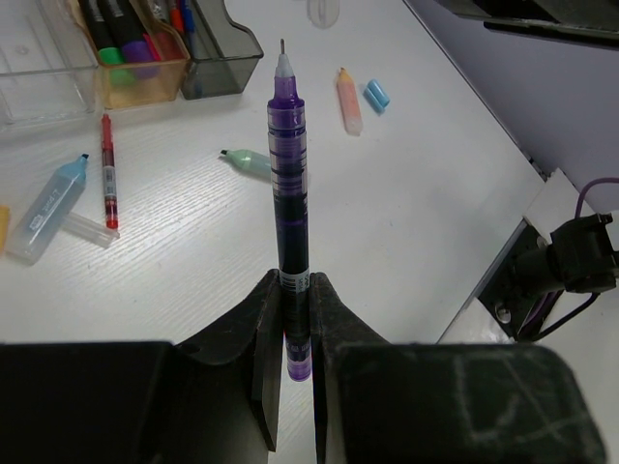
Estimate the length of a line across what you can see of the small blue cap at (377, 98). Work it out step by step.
Physical size ≈ 4.1 cm
Opposite edges: (368, 84), (384, 108)
Size in the image = √((384 − 368)² + (108 − 84)²) = 29 px
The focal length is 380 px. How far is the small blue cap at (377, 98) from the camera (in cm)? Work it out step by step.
Depth = focal length × physical size / size in the image = 380 × 4.1 / 29 = 53.7 cm
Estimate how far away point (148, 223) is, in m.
0.346
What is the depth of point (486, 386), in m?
0.032
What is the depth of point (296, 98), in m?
0.089
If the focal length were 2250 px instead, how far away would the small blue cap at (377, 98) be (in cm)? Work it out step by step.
Depth = focal length × physical size / size in the image = 2250 × 4.1 / 29 = 318.1 cm
